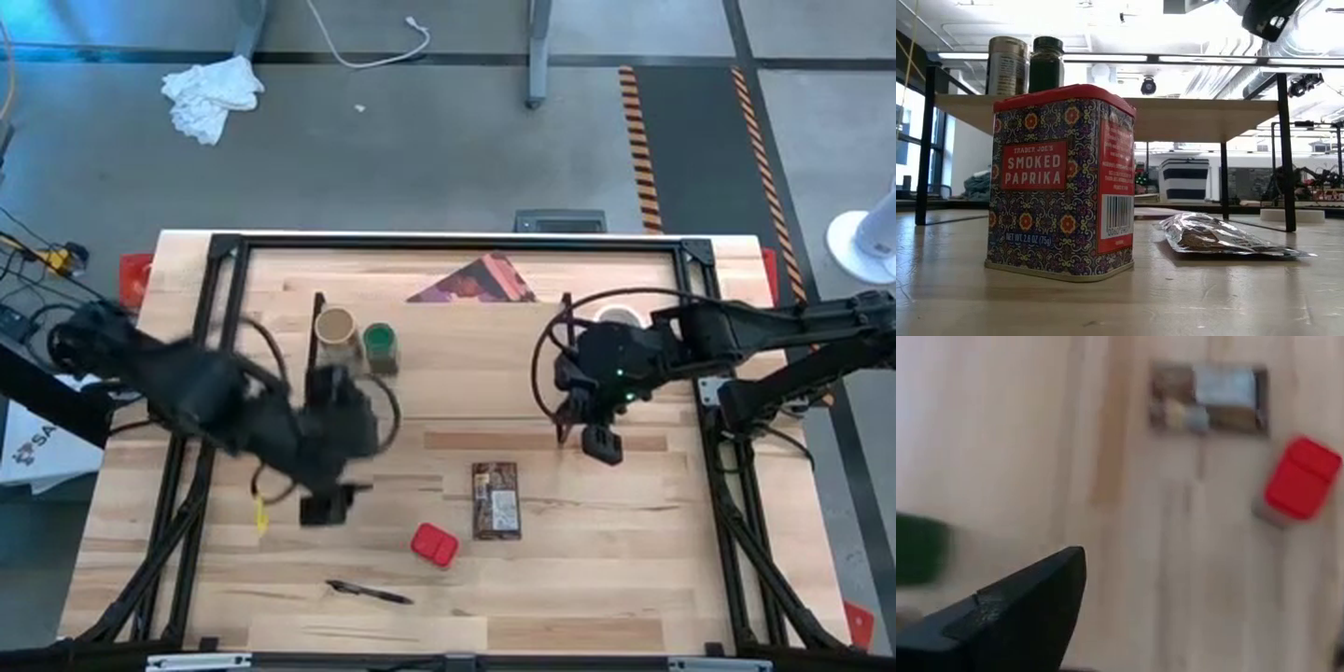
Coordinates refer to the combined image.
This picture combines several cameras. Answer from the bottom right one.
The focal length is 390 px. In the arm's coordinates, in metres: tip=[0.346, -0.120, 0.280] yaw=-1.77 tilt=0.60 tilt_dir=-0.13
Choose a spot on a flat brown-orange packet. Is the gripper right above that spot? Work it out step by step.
Flat brown-orange packet: pixel (1209, 399)
Spot straight below the gripper: (1201, 584)
Gap right in the image ≈ 0.011 m
Gap up in the image ≈ 0.189 m
Image right, in the arm's axes = (cos(yaw), sin(yaw)) = (cos(-1.77), sin(-1.77)) = (-0.198, -0.980)
Image up, in the arm's axes = (-sin(yaw), cos(yaw)) = (0.980, -0.198)
Move = gap right × image right + gap up × image up = 0.011 × (-0.198, -0.980) + 0.189 × (0.980, -0.198) = (0.183, -0.048) m
Goal = tip + move = (0.346, -0.120) + (0.183, -0.048) = (0.529, -0.168) m
Length of the move = √(0.183² + (-0.048)²) = 0.189 m
Lined up (within 0.02 m)? 0.189 ≥ 0.02, so no
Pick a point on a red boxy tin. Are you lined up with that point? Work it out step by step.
Red boxy tin: pixel (1302, 478)
Spot straight below the gripper: (1201, 584)
Gap right in the image ≈ 0.082 m
Gap up in the image ≈ 0.083 m
Image right, in the arm's axes = (cos(yaw), sin(yaw)) = (cos(-1.77), sin(-1.77)) = (-0.198, -0.980)
Image up, in the arm's axes = (-sin(yaw), cos(yaw)) = (0.980, -0.198)
Move = gap right × image right + gap up × image up = 0.082 × (-0.198, -0.980) + 0.083 × (0.980, -0.198) = (0.065, -0.097) m
Goal = tip + move = (0.346, -0.120) + (0.065, -0.097) = (0.411, -0.217) m
Length of the move = √(0.065² + (-0.097)²) = 0.117 m
Lined up (within 0.02 m)? 0.117 ≥ 0.02, so no
